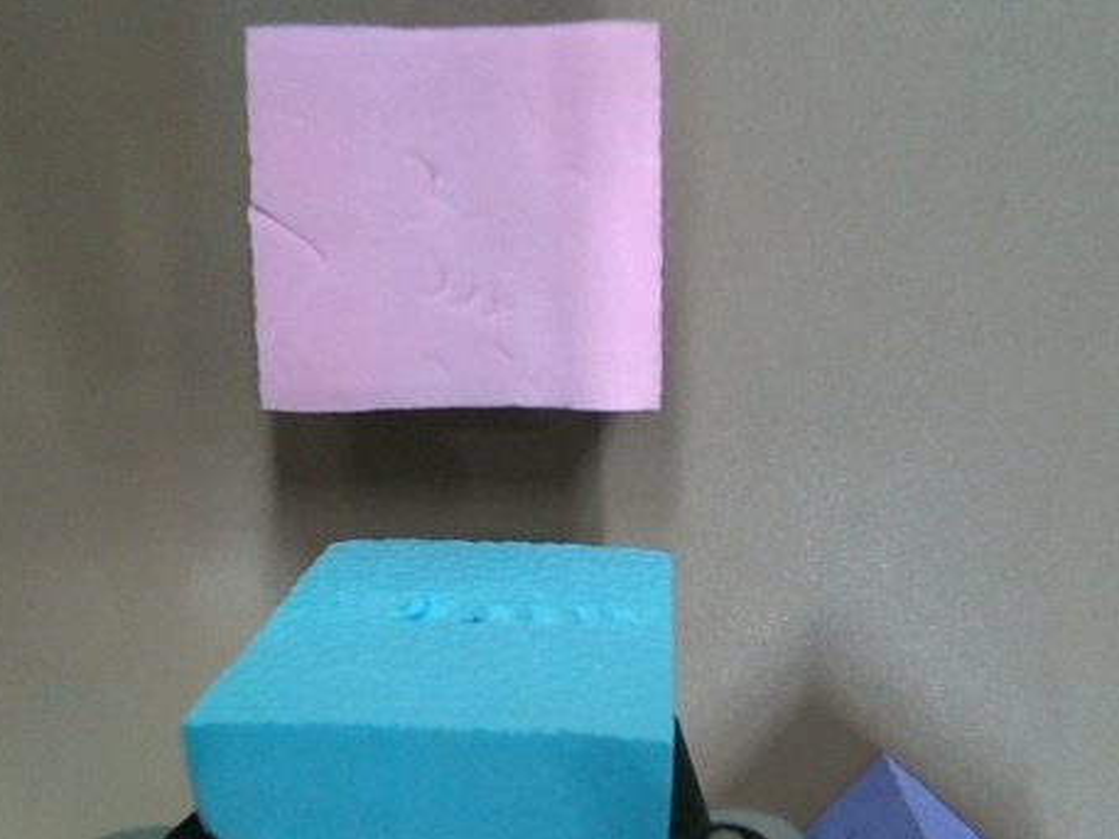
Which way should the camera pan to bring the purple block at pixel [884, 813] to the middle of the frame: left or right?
right
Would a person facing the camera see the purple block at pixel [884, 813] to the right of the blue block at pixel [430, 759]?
no
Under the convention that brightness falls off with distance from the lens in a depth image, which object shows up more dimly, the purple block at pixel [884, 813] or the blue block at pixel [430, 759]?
the purple block
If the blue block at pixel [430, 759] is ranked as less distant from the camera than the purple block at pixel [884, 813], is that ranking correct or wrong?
correct
